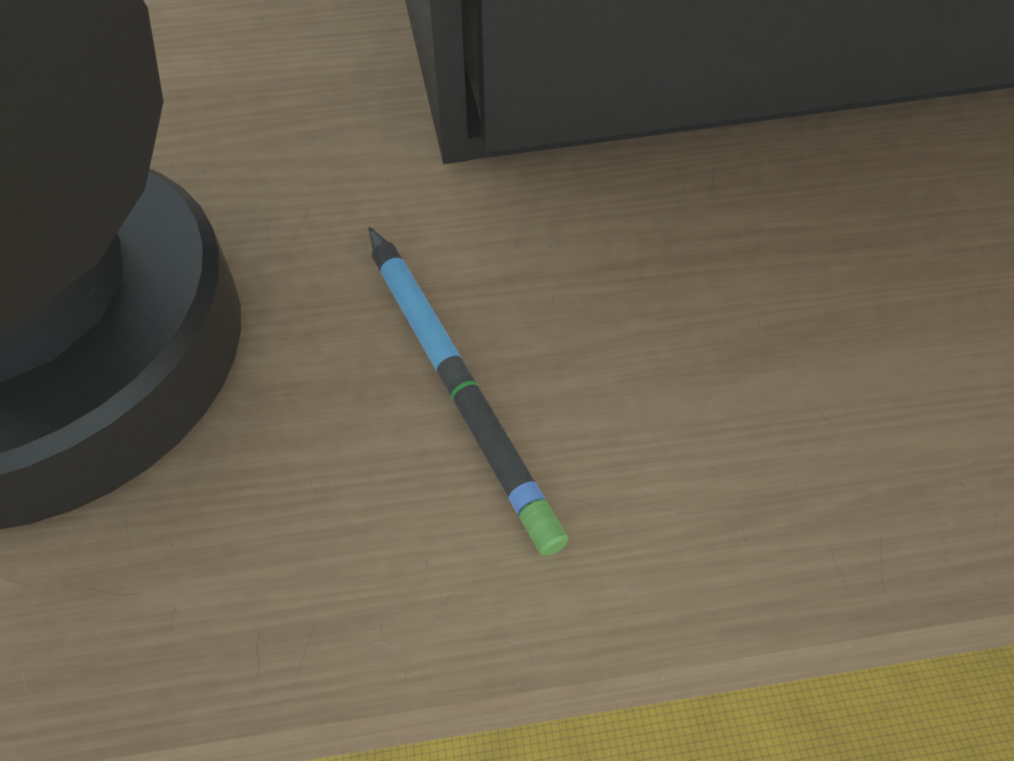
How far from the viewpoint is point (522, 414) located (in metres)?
0.268

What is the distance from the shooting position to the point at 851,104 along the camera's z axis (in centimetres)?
35.7

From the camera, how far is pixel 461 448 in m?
0.261

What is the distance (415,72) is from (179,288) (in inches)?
6.97

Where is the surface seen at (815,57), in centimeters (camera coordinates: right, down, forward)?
(12.0, -12.6, 31.8)

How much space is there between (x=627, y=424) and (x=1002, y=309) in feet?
0.482

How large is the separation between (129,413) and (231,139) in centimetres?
16.1

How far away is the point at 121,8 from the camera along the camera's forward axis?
187mm

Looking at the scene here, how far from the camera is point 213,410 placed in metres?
0.269

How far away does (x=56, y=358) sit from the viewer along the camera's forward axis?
23.8 centimetres

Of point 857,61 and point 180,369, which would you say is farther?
point 857,61

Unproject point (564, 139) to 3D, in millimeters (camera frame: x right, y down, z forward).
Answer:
(23, -96, 326)

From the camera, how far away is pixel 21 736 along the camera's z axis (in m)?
0.211

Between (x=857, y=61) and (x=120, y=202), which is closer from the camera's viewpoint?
(x=120, y=202)

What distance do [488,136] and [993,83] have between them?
0.715 feet

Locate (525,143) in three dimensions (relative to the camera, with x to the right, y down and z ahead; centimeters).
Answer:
(0.7, -9.4, 32.4)

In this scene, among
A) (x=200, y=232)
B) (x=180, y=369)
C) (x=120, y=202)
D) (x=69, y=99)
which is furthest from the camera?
(x=200, y=232)

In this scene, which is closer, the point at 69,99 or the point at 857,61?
the point at 69,99

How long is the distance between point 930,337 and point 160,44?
0.360 meters

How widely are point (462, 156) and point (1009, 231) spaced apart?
216 millimetres

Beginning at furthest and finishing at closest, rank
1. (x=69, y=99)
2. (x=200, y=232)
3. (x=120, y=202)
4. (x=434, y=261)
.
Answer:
1. (x=434, y=261)
2. (x=200, y=232)
3. (x=120, y=202)
4. (x=69, y=99)

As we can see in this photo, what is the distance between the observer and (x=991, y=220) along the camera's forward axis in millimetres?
320

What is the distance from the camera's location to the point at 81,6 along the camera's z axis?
17.9 cm
